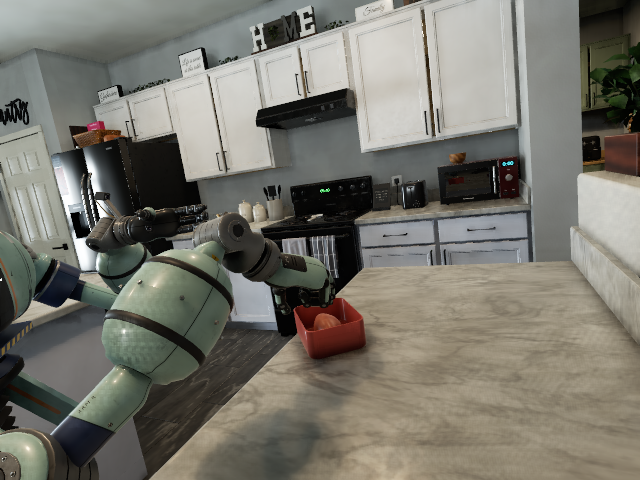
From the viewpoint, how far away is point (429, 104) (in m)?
2.564

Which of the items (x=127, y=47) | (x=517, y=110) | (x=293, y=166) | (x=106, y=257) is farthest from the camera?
(x=127, y=47)

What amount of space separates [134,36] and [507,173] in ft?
11.226

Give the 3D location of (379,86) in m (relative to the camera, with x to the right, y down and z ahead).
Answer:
(0.425, -1.095, 2.667)

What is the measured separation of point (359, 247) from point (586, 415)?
221.0 centimetres

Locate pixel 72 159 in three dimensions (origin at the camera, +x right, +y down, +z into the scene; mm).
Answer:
(-2170, -706, 3276)

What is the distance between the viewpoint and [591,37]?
4.878 m

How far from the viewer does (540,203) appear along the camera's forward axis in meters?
2.073

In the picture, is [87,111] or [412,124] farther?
[87,111]

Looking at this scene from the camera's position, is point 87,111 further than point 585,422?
Yes

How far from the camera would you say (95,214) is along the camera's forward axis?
3.228m

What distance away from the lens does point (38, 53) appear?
11.148ft

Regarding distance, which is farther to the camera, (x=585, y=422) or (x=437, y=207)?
(x=437, y=207)

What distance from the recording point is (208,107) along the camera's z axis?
325.4 centimetres

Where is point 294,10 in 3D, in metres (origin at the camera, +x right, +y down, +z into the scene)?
(-0.212, -1.905, 3.101)

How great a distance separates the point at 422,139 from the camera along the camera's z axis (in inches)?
103.17

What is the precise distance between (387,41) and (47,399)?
2685 millimetres

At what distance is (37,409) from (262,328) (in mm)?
2524

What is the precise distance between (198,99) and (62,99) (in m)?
1.419

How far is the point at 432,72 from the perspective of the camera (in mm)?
2503

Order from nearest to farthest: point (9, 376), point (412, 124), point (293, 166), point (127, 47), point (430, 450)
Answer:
1. point (430, 450)
2. point (9, 376)
3. point (412, 124)
4. point (293, 166)
5. point (127, 47)

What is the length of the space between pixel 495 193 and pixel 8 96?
4.505 metres

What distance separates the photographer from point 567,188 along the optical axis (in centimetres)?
200.8
